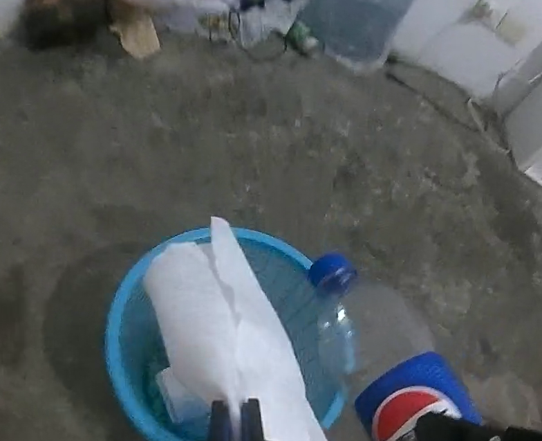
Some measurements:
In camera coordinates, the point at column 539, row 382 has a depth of 77.6 centimetres.
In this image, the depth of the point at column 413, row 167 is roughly 95.6 centimetres.
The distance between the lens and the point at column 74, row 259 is 60.2 centimetres.
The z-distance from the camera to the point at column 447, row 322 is 76.0 centimetres.
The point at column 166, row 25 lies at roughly 94.9 centimetres from the camera.
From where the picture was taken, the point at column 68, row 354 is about 52.6 centimetres away.
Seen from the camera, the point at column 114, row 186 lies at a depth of 69.1 centimetres.
